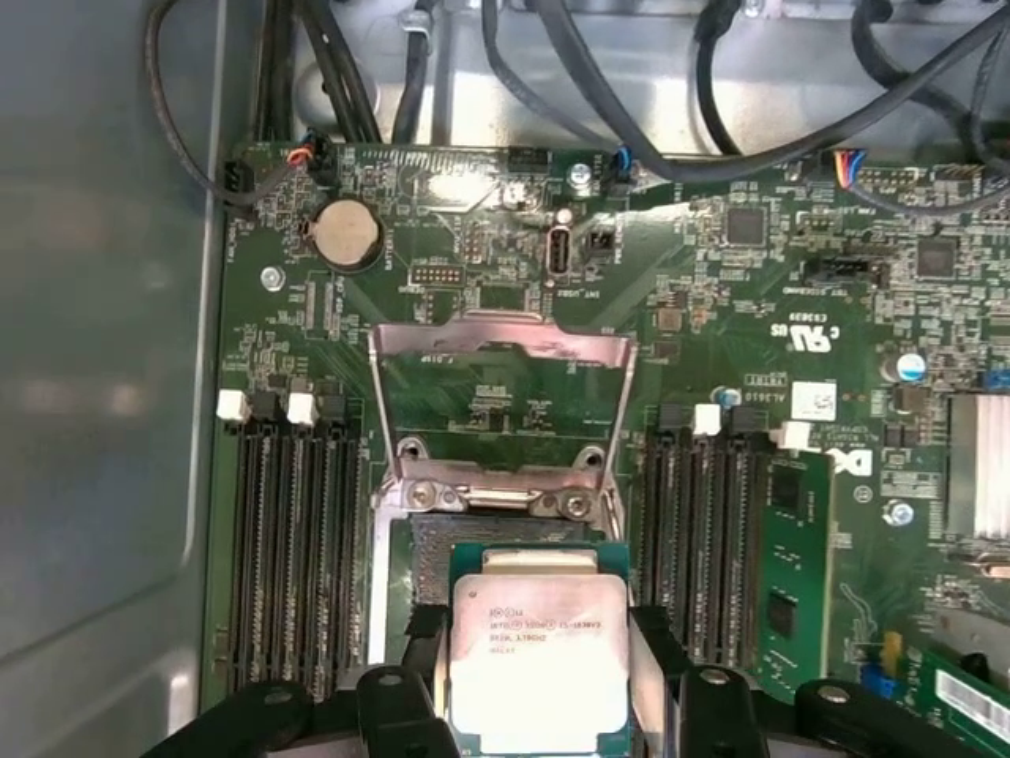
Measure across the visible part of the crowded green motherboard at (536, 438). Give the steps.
Real span ≈ 21.9 cm
Edge pixels: (220, 423), (983, 460)
Apparent span = √((983 - 220)² + (460 - 423)²) = 764 px
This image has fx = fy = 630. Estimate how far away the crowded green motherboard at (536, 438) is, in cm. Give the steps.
Distance = focal length · real span / apparent span = 630 · 21.9 / 764 = 18.1 cm
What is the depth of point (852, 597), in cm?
18.8
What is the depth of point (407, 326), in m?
0.186
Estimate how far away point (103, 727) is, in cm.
15.5
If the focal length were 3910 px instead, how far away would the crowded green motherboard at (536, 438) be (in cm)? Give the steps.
Distance = focal length · real span / apparent span = 3910 · 21.9 / 764 = 112.1 cm
